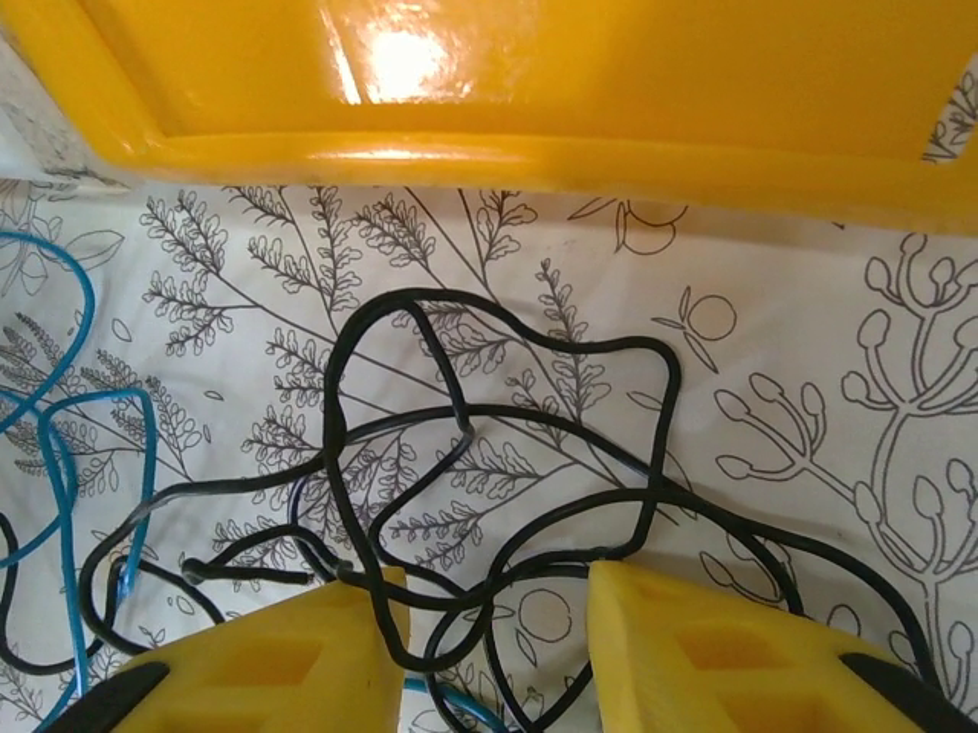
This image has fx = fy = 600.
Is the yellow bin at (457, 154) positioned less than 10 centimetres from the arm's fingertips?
yes

